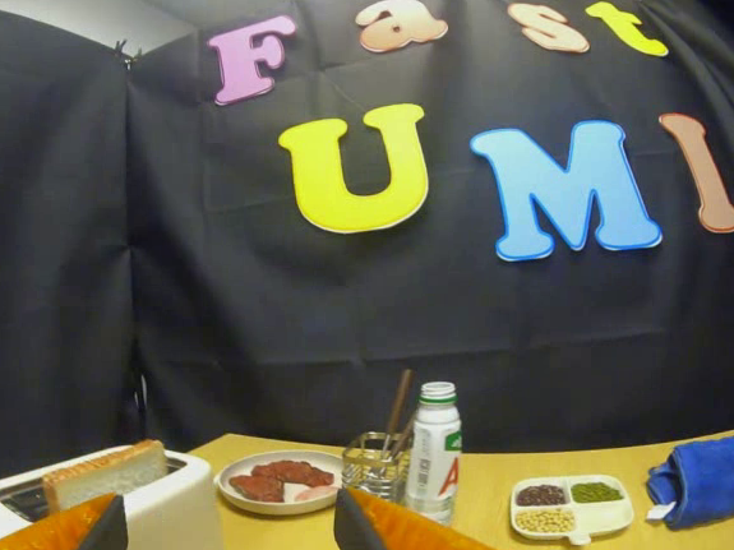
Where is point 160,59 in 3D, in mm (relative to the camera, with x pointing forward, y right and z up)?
(439, -237, 344)

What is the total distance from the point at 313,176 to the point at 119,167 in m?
0.238

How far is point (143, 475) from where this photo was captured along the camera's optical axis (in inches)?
4.04

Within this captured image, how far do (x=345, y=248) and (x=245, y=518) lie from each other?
9.69 inches

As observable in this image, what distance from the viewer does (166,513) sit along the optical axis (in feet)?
0.305

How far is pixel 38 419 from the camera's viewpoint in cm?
26.5

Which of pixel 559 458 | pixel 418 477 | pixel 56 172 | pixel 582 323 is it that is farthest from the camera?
pixel 56 172

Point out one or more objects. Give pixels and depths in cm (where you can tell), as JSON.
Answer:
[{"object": "white divided tray", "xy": [569, 509]}, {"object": "small round dish", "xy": [282, 484], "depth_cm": 21.5}, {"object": "folded blue cloth", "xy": [710, 476]}, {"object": "white bottle", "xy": [435, 449], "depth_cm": 16.6}, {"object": "clear glass cup", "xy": [375, 465]}]

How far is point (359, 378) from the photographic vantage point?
1.084 feet

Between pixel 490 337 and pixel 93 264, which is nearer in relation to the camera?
pixel 490 337

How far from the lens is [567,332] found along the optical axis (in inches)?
11.61

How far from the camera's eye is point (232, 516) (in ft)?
0.594

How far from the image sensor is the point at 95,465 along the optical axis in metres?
0.089

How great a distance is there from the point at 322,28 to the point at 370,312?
1.156ft

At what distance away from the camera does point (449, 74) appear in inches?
13.57

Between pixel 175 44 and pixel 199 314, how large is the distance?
419 millimetres

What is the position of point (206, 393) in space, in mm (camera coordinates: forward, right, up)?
(363, -151, -130)

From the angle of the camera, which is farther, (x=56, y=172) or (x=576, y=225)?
(x=56, y=172)
